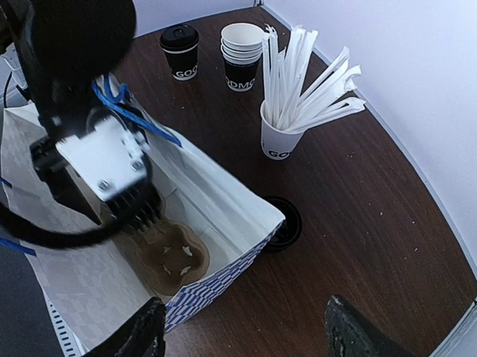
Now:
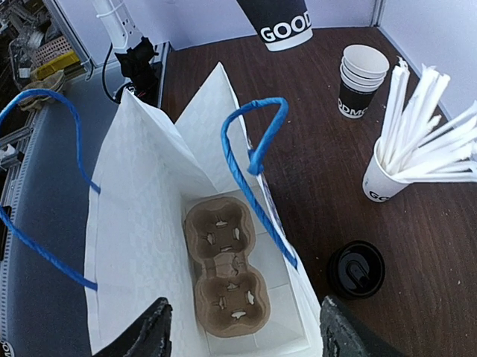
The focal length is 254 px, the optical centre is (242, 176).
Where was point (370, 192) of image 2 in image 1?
[269, 151]
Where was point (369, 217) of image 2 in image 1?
[274, 175]
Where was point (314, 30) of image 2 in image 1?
[198, 19]
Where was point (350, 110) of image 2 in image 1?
[238, 84]
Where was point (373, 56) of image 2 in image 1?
[250, 30]
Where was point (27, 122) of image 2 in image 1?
out of view
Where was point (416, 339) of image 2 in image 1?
[356, 273]
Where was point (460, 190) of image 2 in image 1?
[361, 132]
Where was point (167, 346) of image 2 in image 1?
on the gripper
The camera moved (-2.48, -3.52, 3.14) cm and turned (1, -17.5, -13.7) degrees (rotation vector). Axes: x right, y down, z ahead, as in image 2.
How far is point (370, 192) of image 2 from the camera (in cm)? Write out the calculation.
Same point in image 1: (269, 151)
Lens distortion: too large to triangulate
Estimated depth: about 40.0 cm
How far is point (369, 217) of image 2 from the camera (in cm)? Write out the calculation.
Same point in image 1: (274, 175)
Lens distortion: too large to triangulate
Estimated depth: about 40.5 cm
